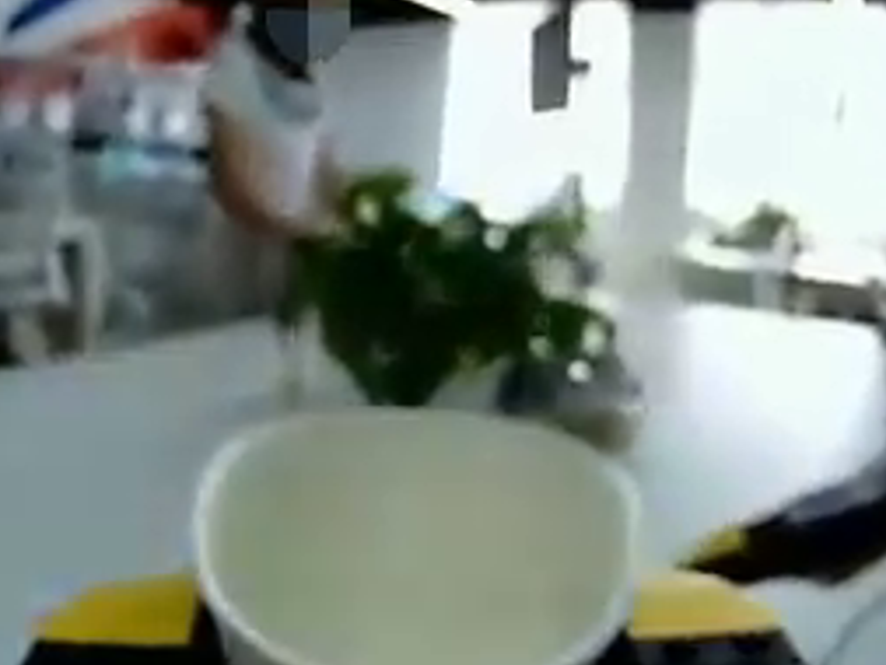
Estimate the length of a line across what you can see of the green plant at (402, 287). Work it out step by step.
True size ≈ 36.6 cm
Edge pixels: (281, 320), (583, 240)
Size in the image = √((583 - 281)² + (320 - 240)²) = 312 px
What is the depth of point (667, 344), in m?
1.43
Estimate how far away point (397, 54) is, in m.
6.30
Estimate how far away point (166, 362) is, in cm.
113.3
